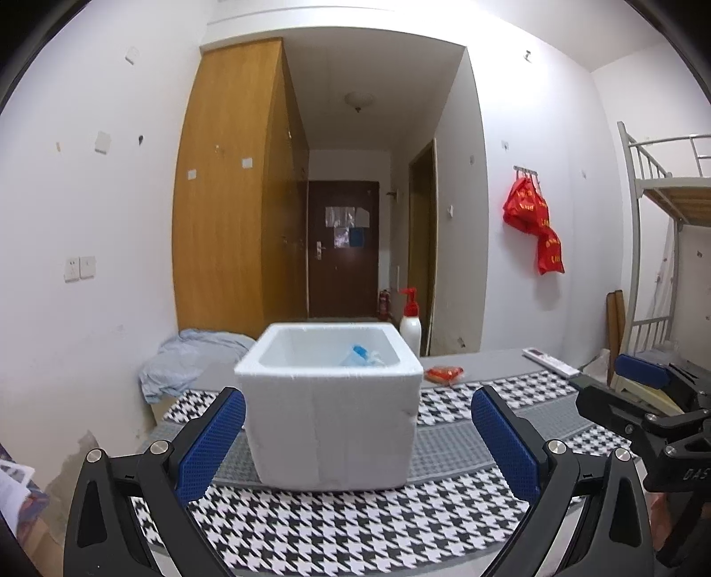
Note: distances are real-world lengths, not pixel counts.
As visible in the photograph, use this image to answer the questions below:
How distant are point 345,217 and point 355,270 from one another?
79.2cm

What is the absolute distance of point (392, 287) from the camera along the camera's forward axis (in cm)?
381.5

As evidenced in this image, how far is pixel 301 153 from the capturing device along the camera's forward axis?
281.3cm

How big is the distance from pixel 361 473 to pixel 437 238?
2158 millimetres

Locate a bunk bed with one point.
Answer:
(667, 199)

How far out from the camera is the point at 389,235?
12.903ft

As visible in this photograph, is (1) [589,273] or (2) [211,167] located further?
(1) [589,273]

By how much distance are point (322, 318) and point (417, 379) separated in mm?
3799

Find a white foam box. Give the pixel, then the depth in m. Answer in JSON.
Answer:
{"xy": [331, 415], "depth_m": 0.243}

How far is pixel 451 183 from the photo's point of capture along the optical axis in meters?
1.804

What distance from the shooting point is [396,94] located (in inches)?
77.55

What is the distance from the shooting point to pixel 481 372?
58.4cm

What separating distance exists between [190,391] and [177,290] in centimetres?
122.8

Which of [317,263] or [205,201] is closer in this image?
[205,201]

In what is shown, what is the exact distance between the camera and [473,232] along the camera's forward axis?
156.5 centimetres

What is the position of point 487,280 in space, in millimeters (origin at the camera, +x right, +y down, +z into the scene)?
(747, -163, 1440)

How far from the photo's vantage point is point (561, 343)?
5.206 ft

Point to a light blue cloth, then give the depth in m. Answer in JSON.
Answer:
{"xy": [186, 362], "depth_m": 1.135}

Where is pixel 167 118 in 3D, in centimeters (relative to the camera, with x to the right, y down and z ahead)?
(-108.6, -109.5, 98.5)

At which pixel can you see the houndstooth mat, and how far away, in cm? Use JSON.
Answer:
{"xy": [355, 528], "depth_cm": 21.7}

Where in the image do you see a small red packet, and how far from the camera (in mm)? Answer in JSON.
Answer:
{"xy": [443, 374], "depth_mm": 541}

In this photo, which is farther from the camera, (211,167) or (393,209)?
(393,209)
